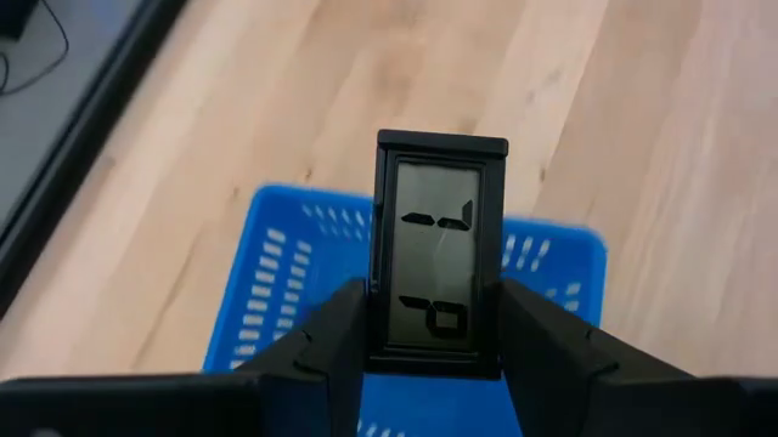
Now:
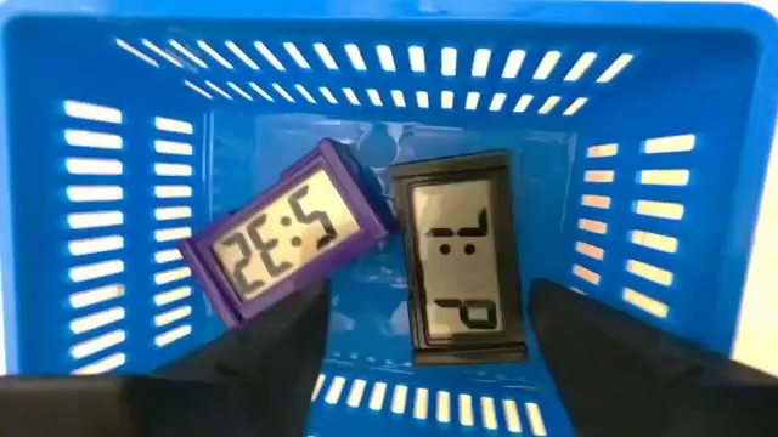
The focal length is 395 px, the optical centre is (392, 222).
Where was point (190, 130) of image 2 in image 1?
[310, 251]
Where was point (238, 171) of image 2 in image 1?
[332, 277]
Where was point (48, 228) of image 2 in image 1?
[236, 291]
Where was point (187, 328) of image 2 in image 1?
hidden
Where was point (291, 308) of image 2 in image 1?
on the gripper
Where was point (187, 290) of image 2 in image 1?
hidden
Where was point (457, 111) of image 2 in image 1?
hidden
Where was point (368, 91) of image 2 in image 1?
hidden
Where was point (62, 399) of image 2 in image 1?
on the gripper
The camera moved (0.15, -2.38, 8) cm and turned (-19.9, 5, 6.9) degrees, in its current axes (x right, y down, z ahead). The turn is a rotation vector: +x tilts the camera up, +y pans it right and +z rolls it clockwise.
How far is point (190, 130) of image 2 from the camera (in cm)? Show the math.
Same point in image 1: (310, 251)
Lens distortion: small
Corrected for the turn = (310, 251) rotated by (19.9, -5, -6.9) degrees = (266, 123)
Disparity in x = 266 - 190 = 76 px
Pixels from centre = 266 - 392 = -126 px
Depth = (focal length · move right - pixels from centre · move ahead) / disparity = (395 · 0.15 - (-126) · 8) / 76 = (59.25 - (-1008)) / 76 = 1067.25 / 76 = 14.0 cm
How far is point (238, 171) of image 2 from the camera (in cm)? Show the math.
Same point in image 1: (332, 277)
Lens distortion: small
Corrected for the turn = (332, 277) rotated by (19.9, -5, -6.9) degrees = (294, 148)
Disparity in x = 294 - 238 = 56 px
Pixels from centre = 294 - 392 = -98 px
Depth = (focal length · move right - pixels from centre · move ahead) / disparity = (395 · 0.15 - (-98) · 8) / 56 = (59.25 - (-784)) / 56 = 843.25 / 56 = 15.1 cm
